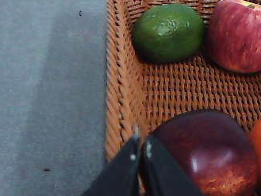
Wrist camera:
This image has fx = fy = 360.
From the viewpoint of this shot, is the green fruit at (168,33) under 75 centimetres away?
Yes

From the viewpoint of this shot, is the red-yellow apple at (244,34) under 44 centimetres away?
Yes

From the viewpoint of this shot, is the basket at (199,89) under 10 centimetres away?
No

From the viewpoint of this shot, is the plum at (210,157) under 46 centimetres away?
Yes

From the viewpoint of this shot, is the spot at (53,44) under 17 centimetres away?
No

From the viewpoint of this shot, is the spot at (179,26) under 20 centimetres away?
No

